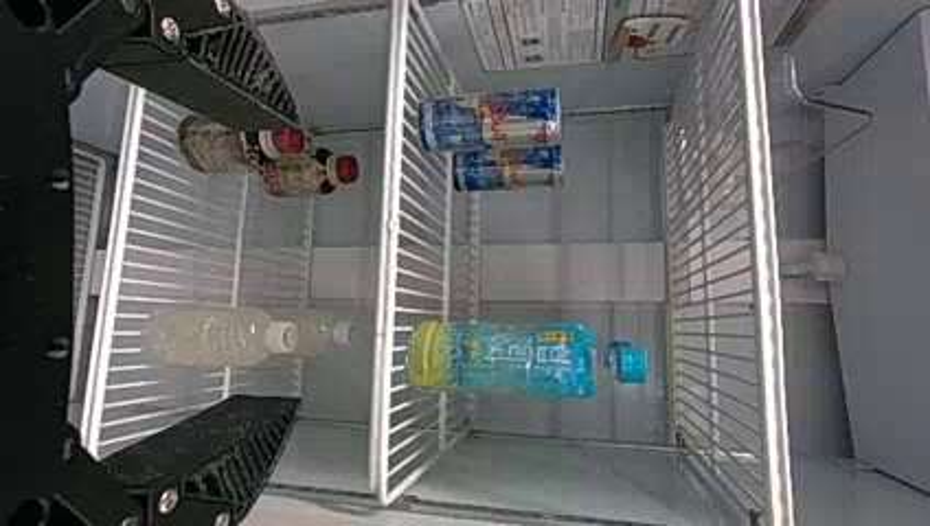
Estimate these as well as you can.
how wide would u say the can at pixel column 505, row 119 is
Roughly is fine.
5 centimeters
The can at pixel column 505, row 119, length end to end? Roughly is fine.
13 centimeters
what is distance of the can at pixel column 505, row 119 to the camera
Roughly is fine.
43 centimeters
